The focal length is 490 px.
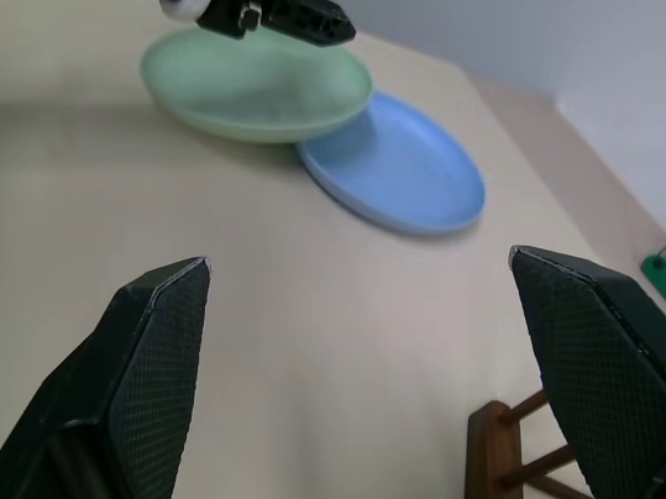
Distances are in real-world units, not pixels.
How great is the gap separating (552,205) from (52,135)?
501 mm

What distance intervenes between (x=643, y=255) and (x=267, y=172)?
460mm

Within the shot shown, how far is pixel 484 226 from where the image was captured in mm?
459

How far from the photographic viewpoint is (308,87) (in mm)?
443

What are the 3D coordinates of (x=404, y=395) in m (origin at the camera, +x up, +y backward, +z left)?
(-0.086, -0.289, -0.042)

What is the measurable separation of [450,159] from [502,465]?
0.293 m

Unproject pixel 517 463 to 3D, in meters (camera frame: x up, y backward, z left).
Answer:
(-0.117, -0.270, -0.101)

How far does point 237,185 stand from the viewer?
1.138 ft

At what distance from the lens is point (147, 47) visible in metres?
0.410

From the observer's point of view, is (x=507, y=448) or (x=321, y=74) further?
(x=321, y=74)

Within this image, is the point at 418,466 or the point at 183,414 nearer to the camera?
the point at 183,414

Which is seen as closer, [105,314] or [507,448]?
[105,314]

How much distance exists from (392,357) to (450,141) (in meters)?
0.265

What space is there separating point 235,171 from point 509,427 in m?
0.247

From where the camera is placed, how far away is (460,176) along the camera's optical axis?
465 mm

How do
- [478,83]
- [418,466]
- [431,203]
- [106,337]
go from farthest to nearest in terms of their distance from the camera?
1. [478,83]
2. [431,203]
3. [418,466]
4. [106,337]

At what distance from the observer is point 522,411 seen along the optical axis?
11.25 inches

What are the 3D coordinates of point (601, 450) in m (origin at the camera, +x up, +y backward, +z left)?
(-0.030, -0.073, -0.040)

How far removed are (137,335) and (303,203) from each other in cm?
30.2

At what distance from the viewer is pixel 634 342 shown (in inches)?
2.61

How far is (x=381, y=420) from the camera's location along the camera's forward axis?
0.891 feet

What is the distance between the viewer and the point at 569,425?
8.2cm

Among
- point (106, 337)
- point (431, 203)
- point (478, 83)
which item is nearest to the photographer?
point (106, 337)
